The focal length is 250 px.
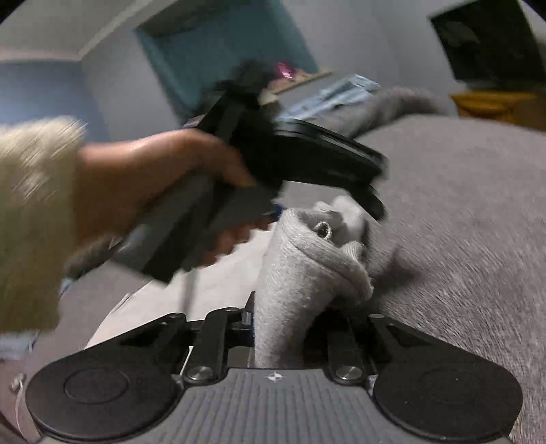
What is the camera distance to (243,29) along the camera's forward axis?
2.13 m

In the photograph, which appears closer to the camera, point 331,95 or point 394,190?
point 394,190

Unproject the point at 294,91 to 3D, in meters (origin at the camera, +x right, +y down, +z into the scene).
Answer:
(0.198, -1.481, 2.239)

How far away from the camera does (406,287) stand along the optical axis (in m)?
0.22

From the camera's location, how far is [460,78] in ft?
3.46

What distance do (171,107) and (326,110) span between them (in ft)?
6.74

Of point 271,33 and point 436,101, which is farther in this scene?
point 271,33

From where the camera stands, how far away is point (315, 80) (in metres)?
2.17

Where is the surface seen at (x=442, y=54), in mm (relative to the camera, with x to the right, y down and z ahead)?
(1326, -1462, 1259)

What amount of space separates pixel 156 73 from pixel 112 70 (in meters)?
0.65

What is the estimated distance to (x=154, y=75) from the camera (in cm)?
211.1

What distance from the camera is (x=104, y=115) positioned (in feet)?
7.47

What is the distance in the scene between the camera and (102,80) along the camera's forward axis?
2065mm

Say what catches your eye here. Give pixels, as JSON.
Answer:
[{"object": "garment", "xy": [301, 274]}, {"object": "fuzzy cream sleeve", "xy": [30, 212]}]

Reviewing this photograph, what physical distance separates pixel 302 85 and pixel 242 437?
269.7cm

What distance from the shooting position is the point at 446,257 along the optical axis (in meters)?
0.22

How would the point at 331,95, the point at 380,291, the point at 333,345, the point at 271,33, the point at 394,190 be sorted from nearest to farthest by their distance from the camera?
the point at 333,345 → the point at 380,291 → the point at 394,190 → the point at 331,95 → the point at 271,33

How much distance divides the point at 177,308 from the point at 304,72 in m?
2.73
